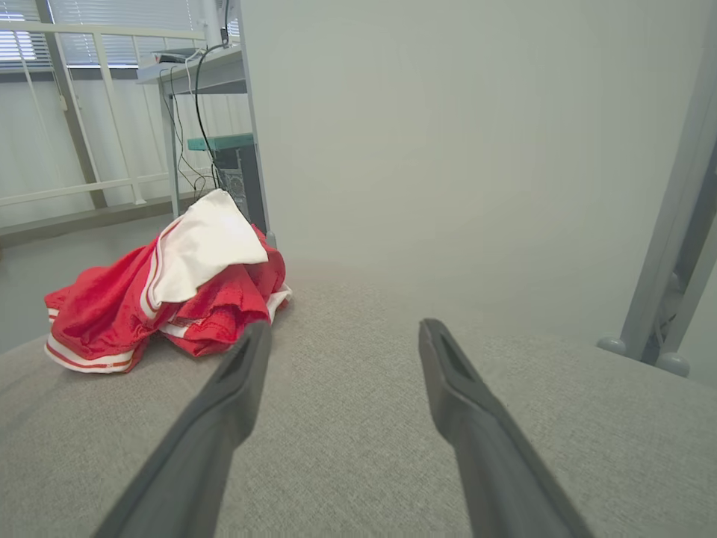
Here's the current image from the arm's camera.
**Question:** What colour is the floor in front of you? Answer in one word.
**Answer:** Grey

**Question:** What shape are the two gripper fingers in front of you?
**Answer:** They are long and narrow, with blunt tips.

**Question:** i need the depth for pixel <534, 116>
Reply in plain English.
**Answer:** About 57.2 centimetres.

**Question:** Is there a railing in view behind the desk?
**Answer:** Yes, there is a railing behind the desk.

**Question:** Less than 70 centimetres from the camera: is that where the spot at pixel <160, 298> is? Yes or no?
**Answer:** Yes

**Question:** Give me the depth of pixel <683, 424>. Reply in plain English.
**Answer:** 24.1 centimetres or so.

